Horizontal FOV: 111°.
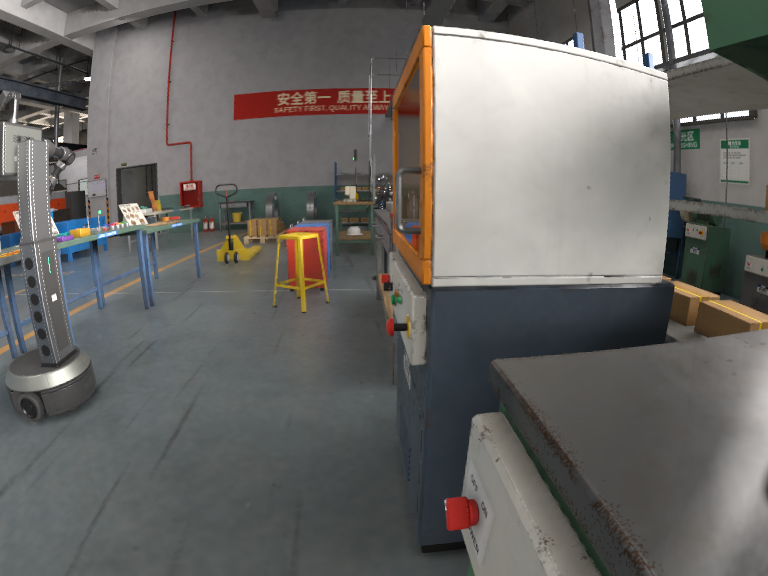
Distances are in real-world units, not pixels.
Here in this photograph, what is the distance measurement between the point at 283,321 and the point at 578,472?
3.062 m

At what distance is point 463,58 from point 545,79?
17.9cm

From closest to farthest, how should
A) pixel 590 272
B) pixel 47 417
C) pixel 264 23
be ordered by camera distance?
pixel 590 272, pixel 47 417, pixel 264 23

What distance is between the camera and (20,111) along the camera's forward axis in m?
13.328

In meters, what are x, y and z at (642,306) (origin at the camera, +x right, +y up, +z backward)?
(0.636, -0.045, -0.833)

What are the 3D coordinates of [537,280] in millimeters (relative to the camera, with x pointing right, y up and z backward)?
(324, 16, -796)

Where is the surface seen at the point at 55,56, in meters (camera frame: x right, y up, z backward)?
(-12.109, 8.533, -9.246)

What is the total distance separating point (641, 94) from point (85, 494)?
2.154 meters

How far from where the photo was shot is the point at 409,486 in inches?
44.73

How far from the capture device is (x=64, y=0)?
21.322 feet

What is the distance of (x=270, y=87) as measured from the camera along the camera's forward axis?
10273 mm

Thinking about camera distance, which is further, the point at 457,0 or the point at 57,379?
the point at 457,0

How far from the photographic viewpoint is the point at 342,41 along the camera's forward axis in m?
10.076

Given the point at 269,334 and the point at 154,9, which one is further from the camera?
the point at 154,9

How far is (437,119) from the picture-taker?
0.705 m

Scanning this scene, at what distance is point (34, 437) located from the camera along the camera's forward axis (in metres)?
1.298

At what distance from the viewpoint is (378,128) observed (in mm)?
10808

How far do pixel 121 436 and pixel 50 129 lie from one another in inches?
1232.48

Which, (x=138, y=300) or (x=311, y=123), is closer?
(x=138, y=300)

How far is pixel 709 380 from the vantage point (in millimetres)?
309

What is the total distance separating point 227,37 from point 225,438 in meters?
12.318

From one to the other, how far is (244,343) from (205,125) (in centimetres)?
1031.9

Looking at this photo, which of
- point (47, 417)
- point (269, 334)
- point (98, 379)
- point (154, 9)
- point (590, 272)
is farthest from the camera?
point (154, 9)
